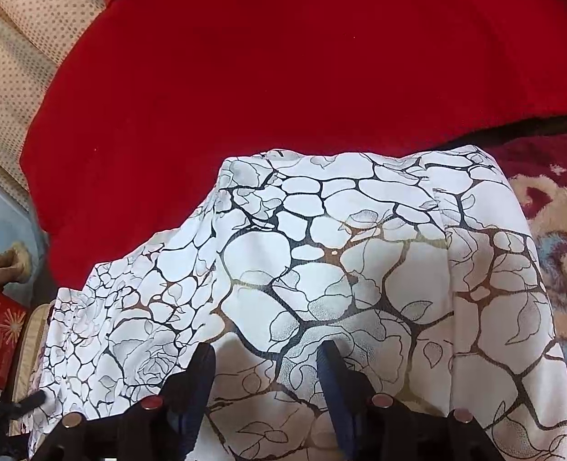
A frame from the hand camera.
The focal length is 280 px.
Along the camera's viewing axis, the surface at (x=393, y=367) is 3.7 inches out.
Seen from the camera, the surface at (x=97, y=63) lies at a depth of 14.6 inches.
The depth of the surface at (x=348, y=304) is 4.7 inches.
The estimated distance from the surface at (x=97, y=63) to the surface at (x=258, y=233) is 20.0 inches.
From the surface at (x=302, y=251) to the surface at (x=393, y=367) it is 2.8 inches.
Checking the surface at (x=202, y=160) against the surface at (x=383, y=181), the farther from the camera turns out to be the surface at (x=202, y=160).
